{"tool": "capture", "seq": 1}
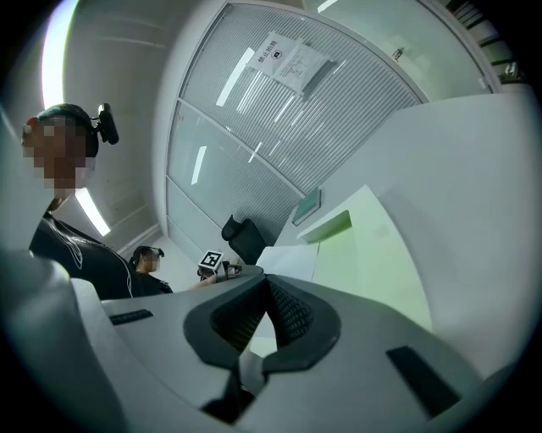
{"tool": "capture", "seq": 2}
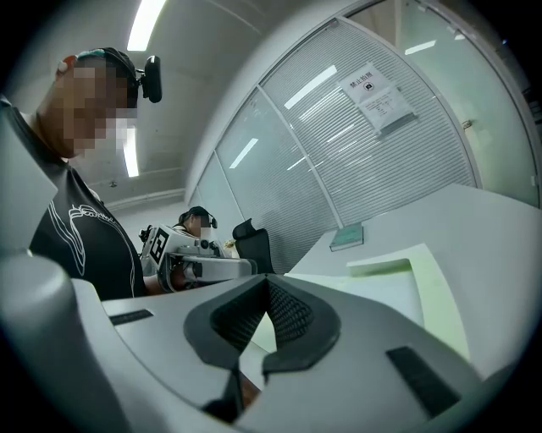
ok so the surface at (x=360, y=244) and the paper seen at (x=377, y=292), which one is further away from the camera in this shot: the surface at (x=360, y=244)
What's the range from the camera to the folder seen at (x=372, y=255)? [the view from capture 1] 0.127 m
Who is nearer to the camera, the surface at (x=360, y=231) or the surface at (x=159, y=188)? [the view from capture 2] the surface at (x=360, y=231)
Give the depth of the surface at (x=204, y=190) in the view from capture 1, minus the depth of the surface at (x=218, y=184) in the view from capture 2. -0.506 m
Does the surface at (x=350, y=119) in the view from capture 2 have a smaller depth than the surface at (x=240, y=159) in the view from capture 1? yep
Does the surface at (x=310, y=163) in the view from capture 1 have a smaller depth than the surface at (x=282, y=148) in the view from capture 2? yep
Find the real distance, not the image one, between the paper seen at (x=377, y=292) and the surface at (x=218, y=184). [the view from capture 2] 2.080 m
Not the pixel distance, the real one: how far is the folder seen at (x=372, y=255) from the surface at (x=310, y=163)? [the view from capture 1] 0.840 m
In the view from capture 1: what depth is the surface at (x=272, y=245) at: 1.409 m
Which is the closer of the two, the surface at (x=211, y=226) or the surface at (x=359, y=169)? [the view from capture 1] the surface at (x=359, y=169)
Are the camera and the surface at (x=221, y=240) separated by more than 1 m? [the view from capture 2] yep
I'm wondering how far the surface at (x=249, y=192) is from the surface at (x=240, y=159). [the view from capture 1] 0.306 m
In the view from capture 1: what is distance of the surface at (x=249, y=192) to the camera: 1.165 m
